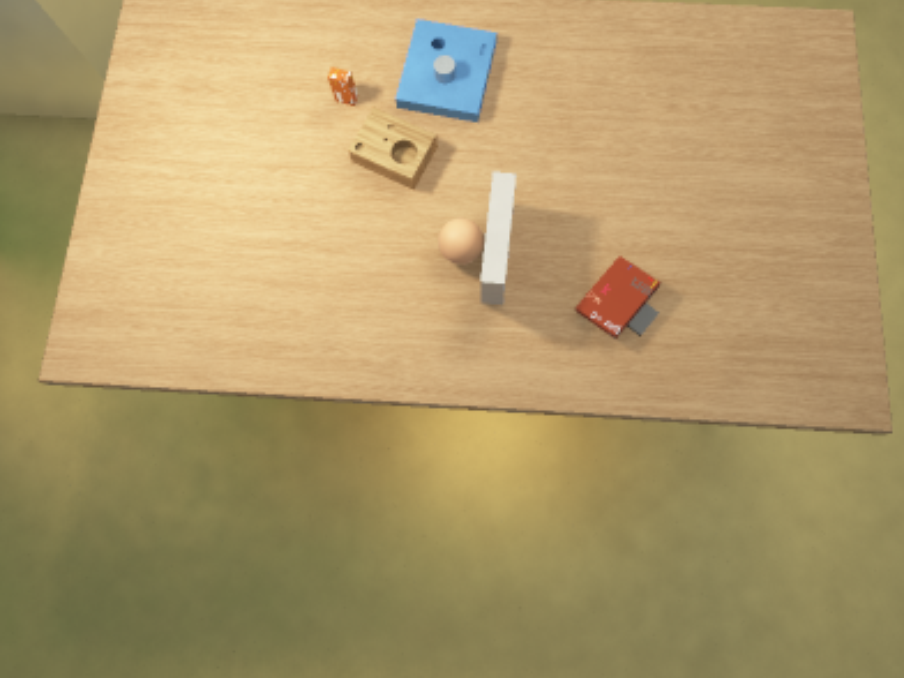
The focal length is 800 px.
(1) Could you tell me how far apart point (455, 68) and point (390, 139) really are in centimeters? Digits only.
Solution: 16.2
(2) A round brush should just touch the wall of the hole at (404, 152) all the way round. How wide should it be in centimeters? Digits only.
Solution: 4.1
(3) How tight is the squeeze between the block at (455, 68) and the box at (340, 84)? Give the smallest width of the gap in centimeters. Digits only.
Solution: 6.5
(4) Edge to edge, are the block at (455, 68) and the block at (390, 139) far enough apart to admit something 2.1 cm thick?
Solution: Yes.
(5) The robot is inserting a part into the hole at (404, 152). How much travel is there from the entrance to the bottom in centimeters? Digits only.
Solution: 2.4
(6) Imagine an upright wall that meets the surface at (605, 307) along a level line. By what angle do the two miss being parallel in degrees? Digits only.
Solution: 77
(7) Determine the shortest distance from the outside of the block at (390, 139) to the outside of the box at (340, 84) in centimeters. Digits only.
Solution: 4.3
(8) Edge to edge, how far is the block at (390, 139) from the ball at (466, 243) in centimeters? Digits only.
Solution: 8.7
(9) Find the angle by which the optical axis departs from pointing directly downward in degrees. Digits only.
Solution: 13
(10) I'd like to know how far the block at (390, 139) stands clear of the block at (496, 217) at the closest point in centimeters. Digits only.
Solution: 11.6
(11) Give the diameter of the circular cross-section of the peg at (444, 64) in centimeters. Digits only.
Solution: 3.3
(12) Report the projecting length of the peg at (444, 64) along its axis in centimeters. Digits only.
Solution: 2.8
